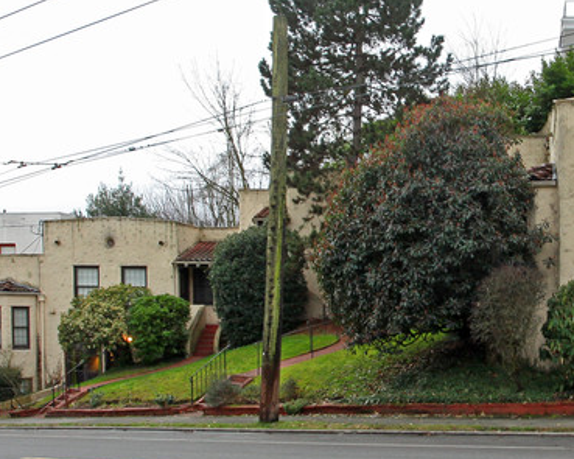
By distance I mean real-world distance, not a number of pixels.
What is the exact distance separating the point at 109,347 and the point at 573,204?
20.1 m

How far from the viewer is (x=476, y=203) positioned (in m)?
19.5

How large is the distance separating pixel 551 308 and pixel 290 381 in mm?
6781

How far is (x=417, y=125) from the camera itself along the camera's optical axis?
67.6 ft

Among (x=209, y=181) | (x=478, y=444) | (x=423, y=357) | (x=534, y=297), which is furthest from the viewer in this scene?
(x=209, y=181)

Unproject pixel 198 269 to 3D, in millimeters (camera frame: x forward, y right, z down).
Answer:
(38488, -3438, 1620)

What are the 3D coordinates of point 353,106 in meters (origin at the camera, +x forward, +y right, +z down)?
(37.30, 2.65, -4.79)

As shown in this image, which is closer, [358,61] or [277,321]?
[277,321]

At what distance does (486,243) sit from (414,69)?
18.9 metres

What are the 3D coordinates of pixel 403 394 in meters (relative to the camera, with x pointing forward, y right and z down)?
(20.18, 2.50, 3.54)

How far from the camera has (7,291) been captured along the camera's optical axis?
39772mm

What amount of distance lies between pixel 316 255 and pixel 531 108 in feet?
41.8

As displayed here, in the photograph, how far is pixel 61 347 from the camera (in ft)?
122

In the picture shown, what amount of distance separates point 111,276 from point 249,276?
8.24 meters

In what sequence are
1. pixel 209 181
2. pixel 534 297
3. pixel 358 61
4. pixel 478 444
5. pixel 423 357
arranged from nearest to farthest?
1. pixel 478 444
2. pixel 534 297
3. pixel 423 357
4. pixel 358 61
5. pixel 209 181

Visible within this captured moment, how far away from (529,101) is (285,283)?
33.5 feet

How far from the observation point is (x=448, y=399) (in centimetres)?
1950

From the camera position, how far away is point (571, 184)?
66.9 feet

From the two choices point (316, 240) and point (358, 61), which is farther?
point (358, 61)

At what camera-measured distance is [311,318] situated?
32.0 meters

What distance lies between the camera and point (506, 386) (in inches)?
767

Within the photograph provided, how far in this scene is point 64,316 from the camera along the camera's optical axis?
3592 centimetres

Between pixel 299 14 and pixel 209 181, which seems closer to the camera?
pixel 299 14
